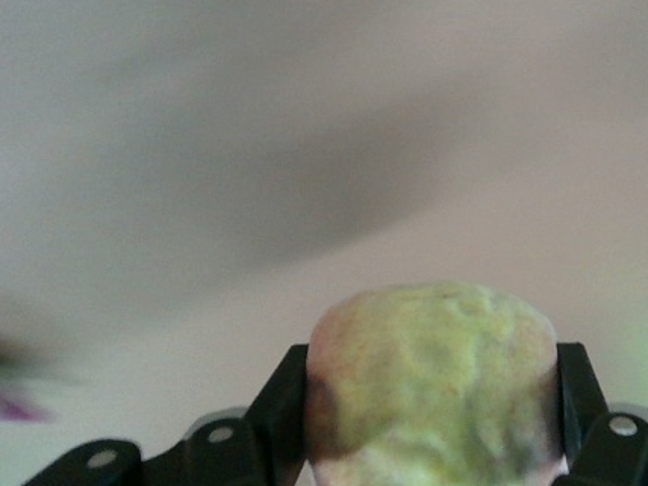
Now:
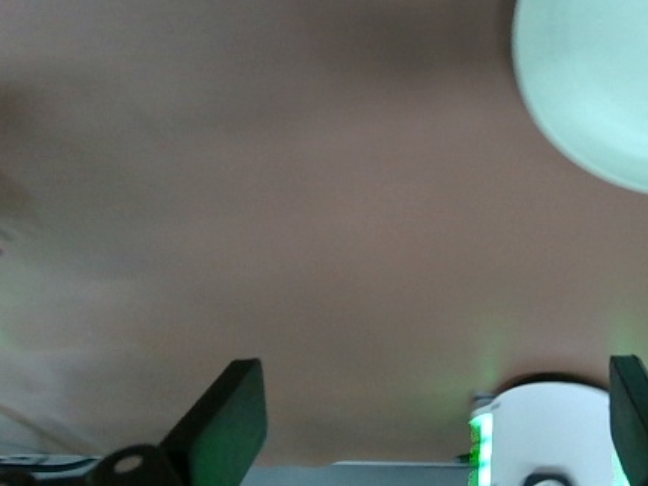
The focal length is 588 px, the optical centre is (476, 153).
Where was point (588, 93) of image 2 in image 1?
out of view
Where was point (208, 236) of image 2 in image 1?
[301, 317]
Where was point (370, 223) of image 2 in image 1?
[519, 236]
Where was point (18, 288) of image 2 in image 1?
[41, 466]
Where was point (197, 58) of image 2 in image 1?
[278, 54]
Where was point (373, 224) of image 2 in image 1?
[523, 237]
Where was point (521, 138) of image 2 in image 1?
out of view
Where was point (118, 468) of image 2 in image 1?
on the gripper
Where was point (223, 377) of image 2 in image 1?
on the gripper
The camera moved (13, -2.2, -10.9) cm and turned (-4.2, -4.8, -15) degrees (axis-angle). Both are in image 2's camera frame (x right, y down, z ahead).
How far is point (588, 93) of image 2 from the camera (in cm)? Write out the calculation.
Same point in image 1: out of view, so can't triangulate
Estimated depth ≈ 35.0 cm
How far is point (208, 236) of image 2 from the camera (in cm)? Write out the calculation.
Same point in image 1: (301, 317)
Lens distortion: small
Without the rotation = (301, 317) rotated by (4.2, 4.8, 15) degrees = (326, 226)
Parallax in x = 326 - 208 = 118 px
Pixels from centre = 326 - 476 = -150 px
Depth = (focal length × move right - pixels from centre × move ahead) / parallax = (588 × 13 - (-150) × (-10.9)) / 118 = (7644 - 1635) / 118 = 6009 / 118 = 50.9 cm
